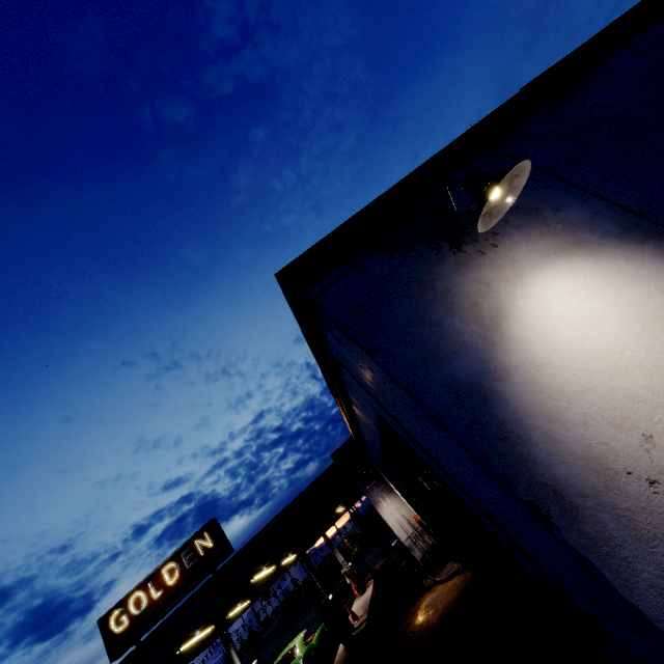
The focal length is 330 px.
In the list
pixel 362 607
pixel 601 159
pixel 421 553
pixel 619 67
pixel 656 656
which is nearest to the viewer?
pixel 656 656

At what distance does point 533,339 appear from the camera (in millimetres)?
2143

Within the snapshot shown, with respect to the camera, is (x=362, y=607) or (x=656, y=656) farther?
(x=362, y=607)

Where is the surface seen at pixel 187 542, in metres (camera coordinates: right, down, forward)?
(-5.95, 8.64, 13.65)

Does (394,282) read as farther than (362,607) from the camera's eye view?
No

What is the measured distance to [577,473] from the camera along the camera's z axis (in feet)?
5.82

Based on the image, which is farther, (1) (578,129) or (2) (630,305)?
(1) (578,129)

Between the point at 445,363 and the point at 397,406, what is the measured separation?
596 mm

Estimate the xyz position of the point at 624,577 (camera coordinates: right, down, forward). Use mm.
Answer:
(1372, 1153, 1560)

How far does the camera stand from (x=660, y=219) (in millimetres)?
2418

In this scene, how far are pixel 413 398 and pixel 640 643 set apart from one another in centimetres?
165

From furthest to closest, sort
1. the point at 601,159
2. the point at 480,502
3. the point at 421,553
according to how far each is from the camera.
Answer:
the point at 421,553 > the point at 601,159 > the point at 480,502

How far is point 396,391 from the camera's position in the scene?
90.4 inches

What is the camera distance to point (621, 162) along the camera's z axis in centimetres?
272

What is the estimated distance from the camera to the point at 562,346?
2.10 m

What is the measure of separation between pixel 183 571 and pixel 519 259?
1647 cm

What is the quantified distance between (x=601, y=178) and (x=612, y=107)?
3.21 ft

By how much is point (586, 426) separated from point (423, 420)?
896 mm

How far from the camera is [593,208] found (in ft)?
8.36

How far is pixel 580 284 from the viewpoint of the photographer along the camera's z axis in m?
2.27

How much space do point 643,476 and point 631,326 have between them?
0.91 metres

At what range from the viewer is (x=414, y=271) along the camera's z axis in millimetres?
2518

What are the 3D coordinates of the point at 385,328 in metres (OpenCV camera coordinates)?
(0.38, -0.03, 2.33)
